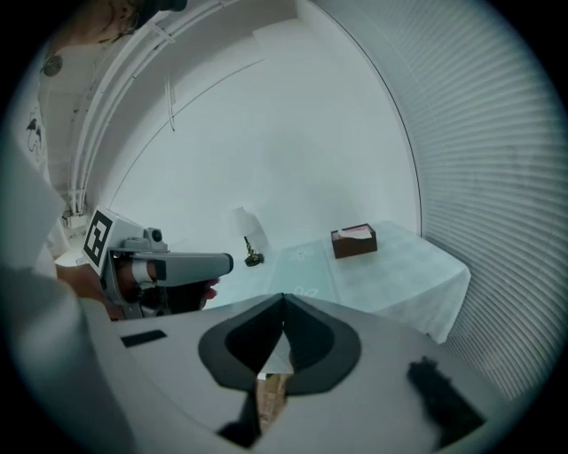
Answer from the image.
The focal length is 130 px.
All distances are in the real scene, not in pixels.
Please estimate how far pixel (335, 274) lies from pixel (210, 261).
About 49.5 cm
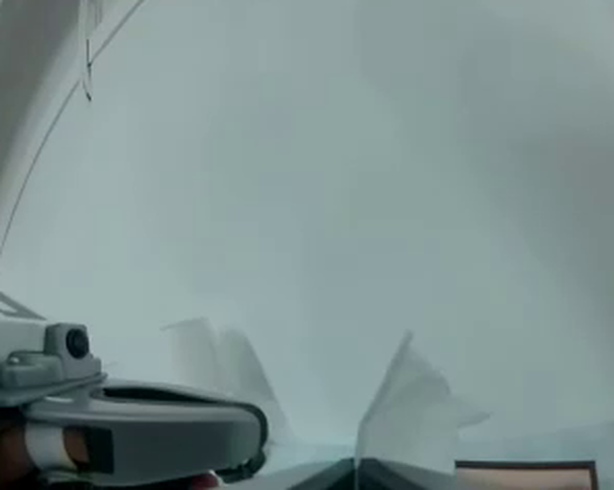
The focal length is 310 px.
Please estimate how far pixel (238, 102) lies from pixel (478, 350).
About 70.2 cm
